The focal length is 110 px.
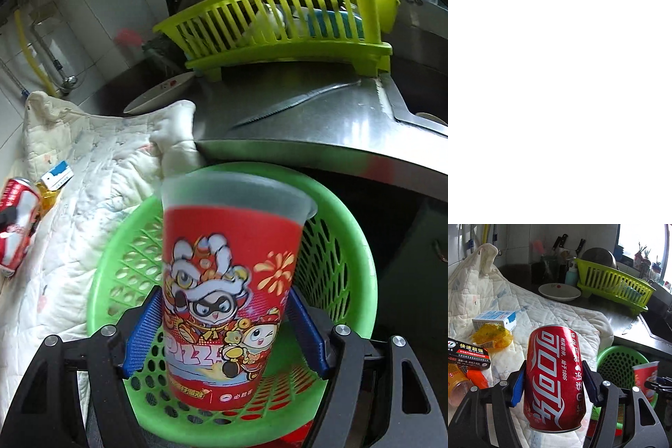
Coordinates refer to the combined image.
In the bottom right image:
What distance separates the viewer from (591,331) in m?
0.286

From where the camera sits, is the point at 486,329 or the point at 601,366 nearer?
the point at 486,329

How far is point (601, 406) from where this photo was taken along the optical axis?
63mm

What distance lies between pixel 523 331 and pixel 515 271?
0.467m

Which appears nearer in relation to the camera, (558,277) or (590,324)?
(590,324)

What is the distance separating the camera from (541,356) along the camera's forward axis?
0.310ft

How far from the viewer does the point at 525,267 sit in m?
0.480

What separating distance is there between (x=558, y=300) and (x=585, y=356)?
24.4cm

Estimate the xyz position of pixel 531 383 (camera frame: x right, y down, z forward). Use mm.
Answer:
(-24, 41, 84)

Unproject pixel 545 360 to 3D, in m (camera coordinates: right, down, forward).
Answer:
(-0.013, 0.022, 0.092)

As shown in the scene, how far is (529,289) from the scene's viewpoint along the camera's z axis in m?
0.478

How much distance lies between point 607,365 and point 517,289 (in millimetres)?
455

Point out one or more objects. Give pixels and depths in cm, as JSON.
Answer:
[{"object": "quilted cloth", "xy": [537, 314], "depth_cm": 31.8}, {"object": "white plate", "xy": [559, 292], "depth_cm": 47.4}, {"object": "blue-white carton", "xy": [495, 318], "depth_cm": 21.0}, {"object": "red cola can", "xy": [555, 377], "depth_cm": 8.5}, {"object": "yellow wrapper", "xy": [491, 335], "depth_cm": 19.2}, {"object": "black glue box", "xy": [465, 354], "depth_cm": 13.0}]

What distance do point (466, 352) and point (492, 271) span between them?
33.2 centimetres

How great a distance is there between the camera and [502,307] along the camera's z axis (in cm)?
31.5

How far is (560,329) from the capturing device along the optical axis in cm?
10.9

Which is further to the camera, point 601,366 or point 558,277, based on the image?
point 558,277

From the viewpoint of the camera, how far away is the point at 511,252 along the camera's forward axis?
0.432m
